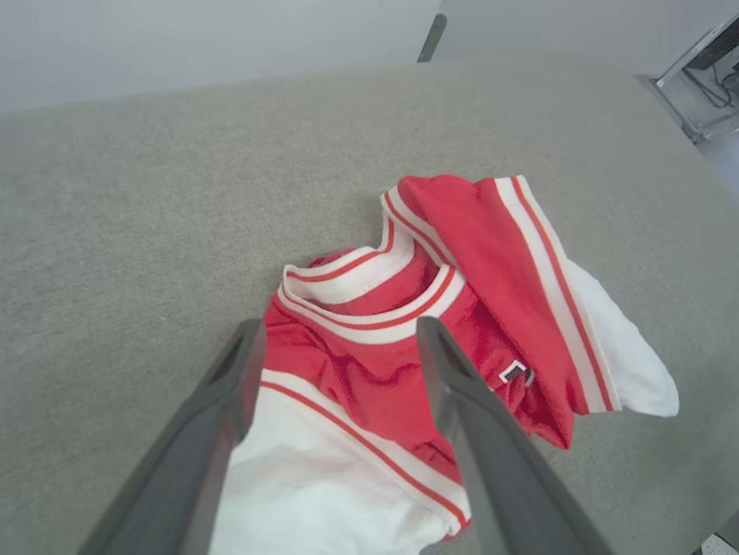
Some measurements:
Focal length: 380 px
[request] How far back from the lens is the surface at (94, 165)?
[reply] 0.250 m.
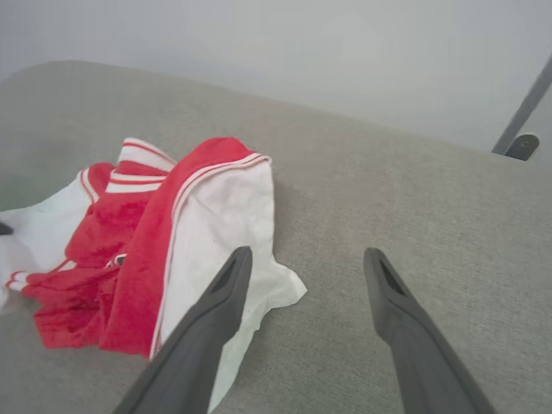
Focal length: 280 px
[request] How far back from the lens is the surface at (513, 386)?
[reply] 0.163 m.
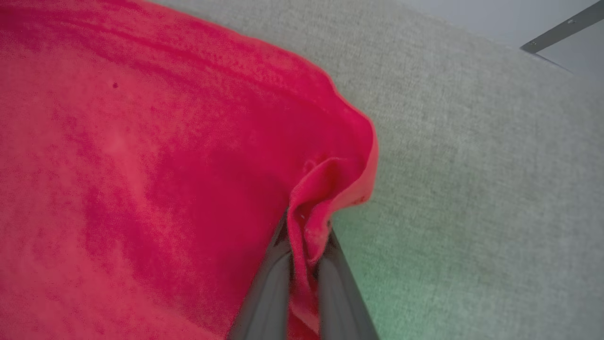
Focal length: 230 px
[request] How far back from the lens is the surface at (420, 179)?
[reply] 0.089 m.
